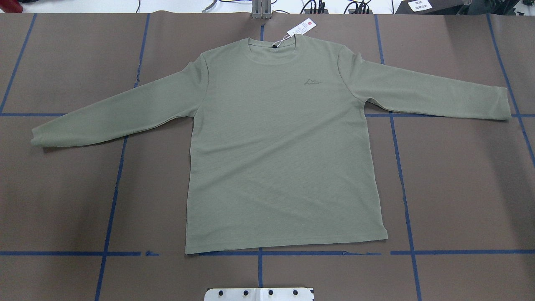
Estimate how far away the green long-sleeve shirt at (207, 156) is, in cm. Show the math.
Edge pixels: (198, 60), (216, 252)
Physical span: about 59.8 cm
Span in the image = sqrt((216 - 198)^2 + (252 - 60)^2) = 193 px
Focal length: about 290 px
Distance from the camera = focal length * physical span / span in the image = 290 * 59.8 / 193 = 89.9 cm
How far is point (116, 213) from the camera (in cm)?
78.9
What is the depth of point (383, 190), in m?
0.821
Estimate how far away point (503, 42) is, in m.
1.013
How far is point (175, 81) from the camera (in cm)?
93.6
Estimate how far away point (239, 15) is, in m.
1.039
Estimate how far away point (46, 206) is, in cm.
79.1
